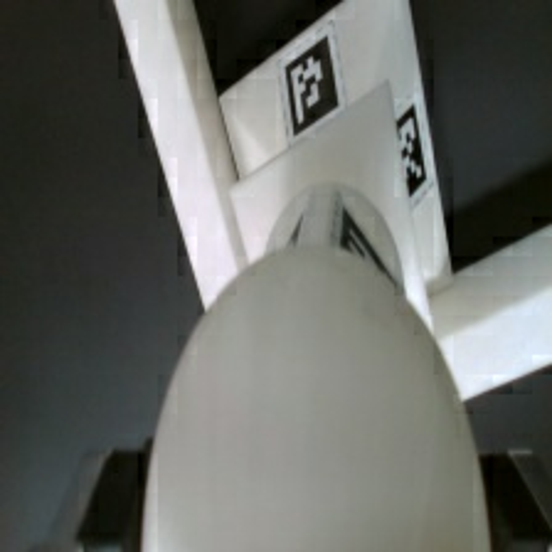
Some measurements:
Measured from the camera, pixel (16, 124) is 21cm away.
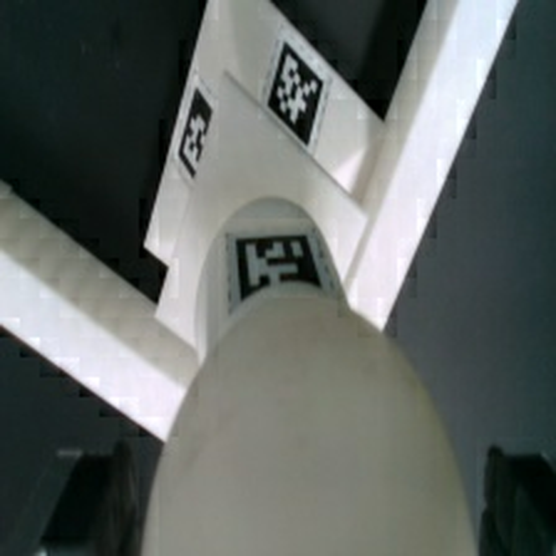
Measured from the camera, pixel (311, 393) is 6cm away.
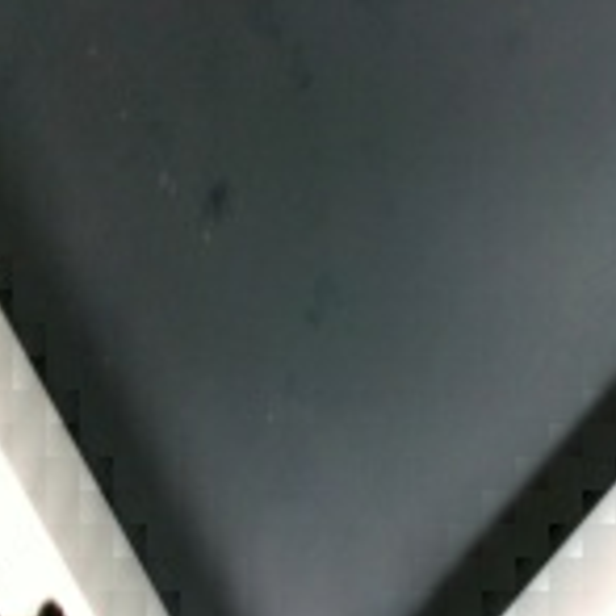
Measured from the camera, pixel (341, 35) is 19cm away.
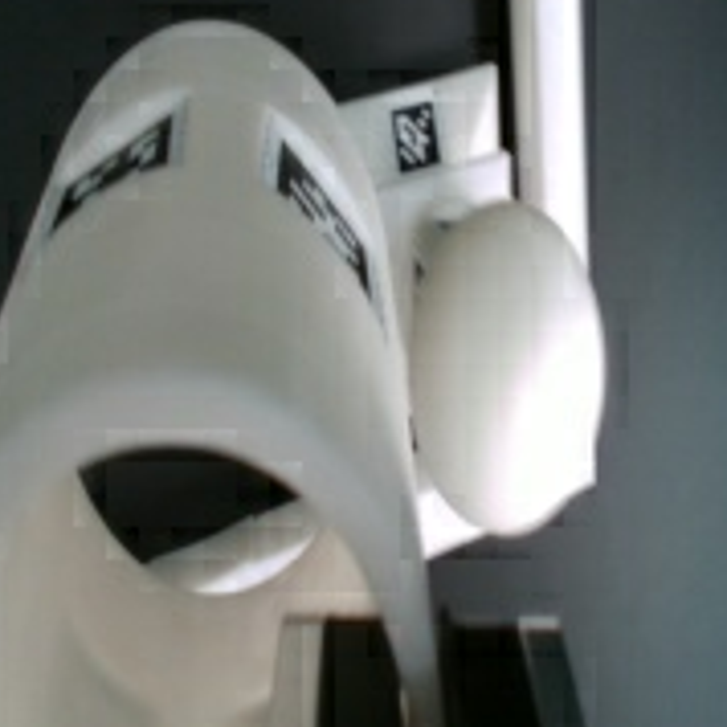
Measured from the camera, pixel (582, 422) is 19cm away.
